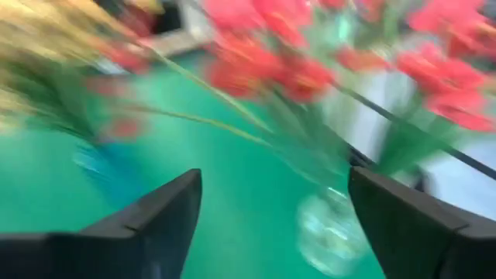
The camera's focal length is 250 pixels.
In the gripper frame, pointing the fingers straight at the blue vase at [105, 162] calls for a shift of 21.7cm to the left and 10.7cm down.
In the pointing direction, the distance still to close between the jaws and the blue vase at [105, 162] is 23.3cm.
